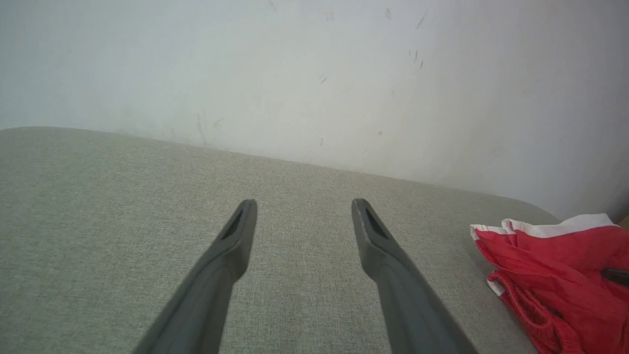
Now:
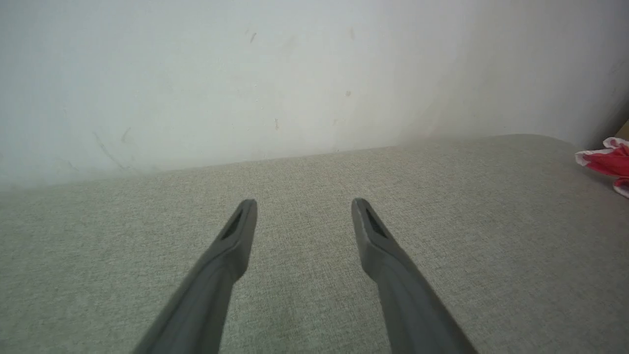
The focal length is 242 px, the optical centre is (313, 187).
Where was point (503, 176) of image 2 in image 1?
[476, 218]
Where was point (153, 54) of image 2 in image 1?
[256, 75]
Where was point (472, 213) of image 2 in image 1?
[440, 230]
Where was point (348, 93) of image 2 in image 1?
[380, 133]
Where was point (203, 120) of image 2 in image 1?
[272, 125]
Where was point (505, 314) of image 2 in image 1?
[435, 279]
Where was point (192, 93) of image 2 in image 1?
[272, 106]
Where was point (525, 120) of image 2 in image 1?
[527, 190]
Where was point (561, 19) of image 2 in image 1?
[568, 115]
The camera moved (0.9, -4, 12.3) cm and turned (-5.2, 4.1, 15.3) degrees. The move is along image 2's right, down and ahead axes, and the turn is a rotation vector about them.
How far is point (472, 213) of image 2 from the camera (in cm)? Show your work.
Match in image 1: (440, 230)
Lens distortion: small
Corrected for the turn = (440, 230) rotated by (5.2, -4.1, -15.3) degrees = (422, 176)
Disparity in x = 422 - 472 = -50 px
Pixels from centre = 422 - 313 = 109 px
Depth = (focal length · move right - pixels from centre · move ahead) / disparity = (242 · 0.9 - 109 · 12.3) / (-50) = (217.8 - 1340.7) / (-50) = -1122.9 / (-50) = 22.5 cm
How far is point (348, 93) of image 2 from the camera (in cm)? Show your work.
Match in image 1: (380, 133)
Lens distortion: small
Corrected for the turn = (380, 133) rotated by (5.2, -4.1, -15.3) degrees = (344, 97)
Disparity in x = 344 - 348 = -4 px, too small to triangulate
Estimated depth ≈ 41.0 cm
